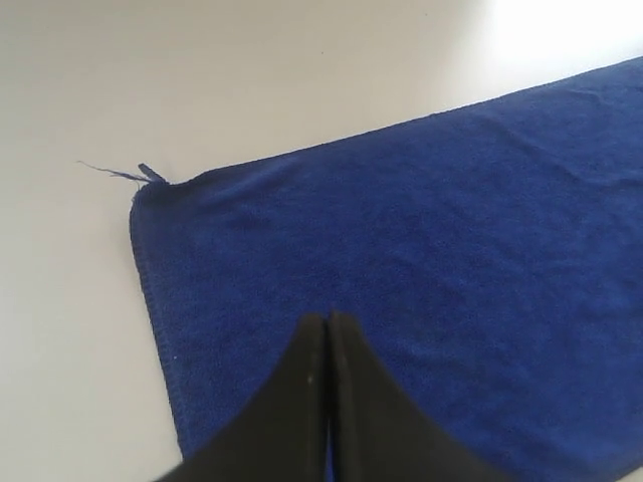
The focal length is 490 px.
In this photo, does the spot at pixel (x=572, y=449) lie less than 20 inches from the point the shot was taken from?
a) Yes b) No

a

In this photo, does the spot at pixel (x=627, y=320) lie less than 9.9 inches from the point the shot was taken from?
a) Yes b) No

b

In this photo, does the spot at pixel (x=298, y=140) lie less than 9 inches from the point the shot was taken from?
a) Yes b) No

b

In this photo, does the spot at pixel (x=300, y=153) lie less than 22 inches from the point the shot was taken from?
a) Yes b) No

a

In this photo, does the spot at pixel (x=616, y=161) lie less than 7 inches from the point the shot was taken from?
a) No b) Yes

a

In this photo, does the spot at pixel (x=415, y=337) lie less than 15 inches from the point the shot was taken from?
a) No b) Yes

b

